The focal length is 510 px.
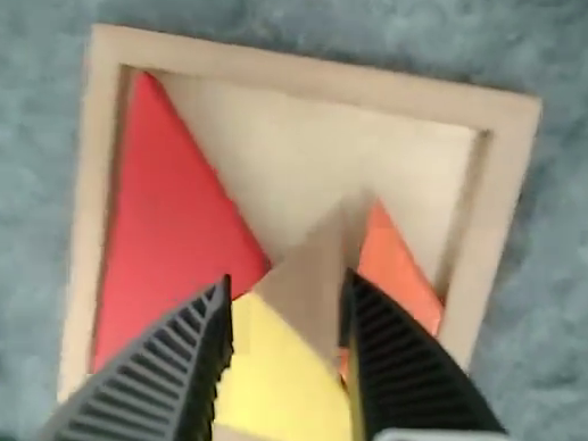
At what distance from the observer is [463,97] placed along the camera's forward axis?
131 mm

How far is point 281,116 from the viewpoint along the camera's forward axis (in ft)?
0.479

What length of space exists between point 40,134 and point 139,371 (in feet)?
0.344

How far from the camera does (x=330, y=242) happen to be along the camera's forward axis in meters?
0.142

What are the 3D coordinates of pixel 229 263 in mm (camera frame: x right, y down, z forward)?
(-19, 12, 149)

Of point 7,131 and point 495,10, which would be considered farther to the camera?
point 7,131

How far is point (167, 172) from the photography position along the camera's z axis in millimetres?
148

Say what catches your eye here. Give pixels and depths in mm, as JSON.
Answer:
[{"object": "yellow triangle", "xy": [281, 372], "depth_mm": 151}, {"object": "red triangle", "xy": [167, 230], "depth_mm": 151}]

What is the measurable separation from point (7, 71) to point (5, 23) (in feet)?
0.047

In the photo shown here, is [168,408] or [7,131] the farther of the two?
[7,131]

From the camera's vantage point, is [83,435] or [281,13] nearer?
[83,435]

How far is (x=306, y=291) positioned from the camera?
143 millimetres

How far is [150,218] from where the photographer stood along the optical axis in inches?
5.96

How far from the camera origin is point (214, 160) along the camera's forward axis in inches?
5.97

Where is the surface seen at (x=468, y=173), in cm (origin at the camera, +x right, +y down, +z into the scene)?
(4.6, -1.3, 13.8)

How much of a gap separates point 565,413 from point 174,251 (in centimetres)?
12.2

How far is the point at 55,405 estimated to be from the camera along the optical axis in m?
0.180
